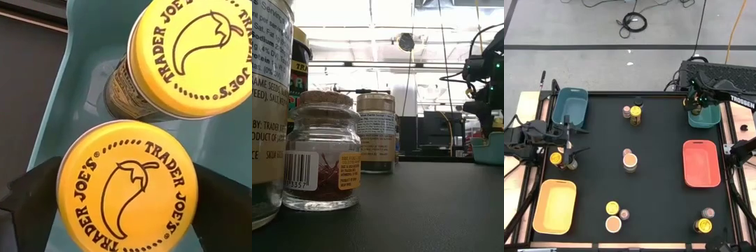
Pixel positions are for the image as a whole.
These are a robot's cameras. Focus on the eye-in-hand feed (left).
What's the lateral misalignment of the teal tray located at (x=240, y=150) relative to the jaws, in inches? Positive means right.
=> 3.6
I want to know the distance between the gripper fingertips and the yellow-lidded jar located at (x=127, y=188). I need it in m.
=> 0.040
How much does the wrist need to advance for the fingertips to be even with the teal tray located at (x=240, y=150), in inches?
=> 2.1
